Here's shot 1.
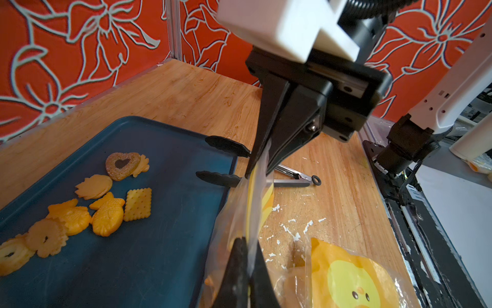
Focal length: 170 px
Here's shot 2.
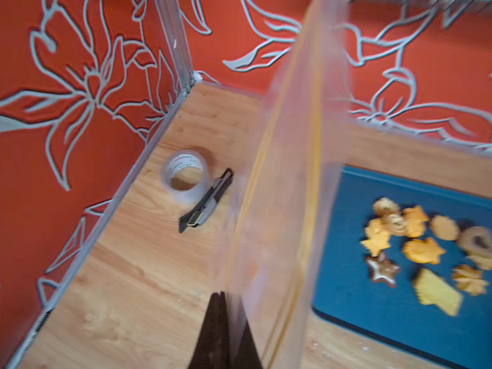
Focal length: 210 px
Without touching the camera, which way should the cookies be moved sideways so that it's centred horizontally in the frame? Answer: Left
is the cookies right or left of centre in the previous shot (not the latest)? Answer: Left
